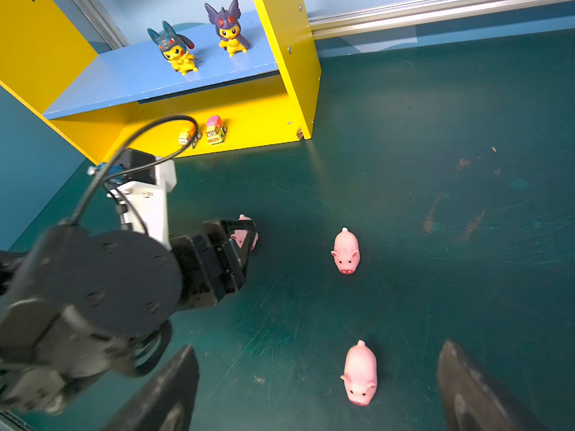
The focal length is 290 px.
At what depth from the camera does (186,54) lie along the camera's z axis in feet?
1.496

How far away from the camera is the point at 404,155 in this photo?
0.419m

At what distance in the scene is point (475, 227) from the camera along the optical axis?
1.079 ft

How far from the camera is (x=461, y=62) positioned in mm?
483

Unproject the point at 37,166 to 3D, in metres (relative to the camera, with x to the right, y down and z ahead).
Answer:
(-0.546, -0.101, 0.671)

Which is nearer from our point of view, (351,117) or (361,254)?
(361,254)

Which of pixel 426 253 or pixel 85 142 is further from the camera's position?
pixel 85 142

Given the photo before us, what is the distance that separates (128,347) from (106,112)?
655mm

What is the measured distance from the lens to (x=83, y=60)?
642mm

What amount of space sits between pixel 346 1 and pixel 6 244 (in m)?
0.838

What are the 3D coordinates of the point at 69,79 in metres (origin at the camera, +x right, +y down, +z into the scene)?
(-0.449, -0.264, 0.618)

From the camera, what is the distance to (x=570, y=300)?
26.2cm

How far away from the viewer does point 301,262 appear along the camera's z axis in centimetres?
38.6

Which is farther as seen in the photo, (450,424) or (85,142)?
(85,142)

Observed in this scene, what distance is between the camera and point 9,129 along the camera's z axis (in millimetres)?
624

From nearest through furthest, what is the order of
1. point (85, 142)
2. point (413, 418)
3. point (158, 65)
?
1. point (413, 418)
2. point (158, 65)
3. point (85, 142)

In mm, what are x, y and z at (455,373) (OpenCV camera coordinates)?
(51, 45, 85)

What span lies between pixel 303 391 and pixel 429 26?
0.613m

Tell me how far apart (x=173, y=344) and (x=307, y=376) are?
7.24 inches

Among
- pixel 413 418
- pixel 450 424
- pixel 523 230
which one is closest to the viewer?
pixel 450 424

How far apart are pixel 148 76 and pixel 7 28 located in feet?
0.831

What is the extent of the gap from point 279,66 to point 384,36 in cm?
29.6

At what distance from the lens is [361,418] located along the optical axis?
0.915ft
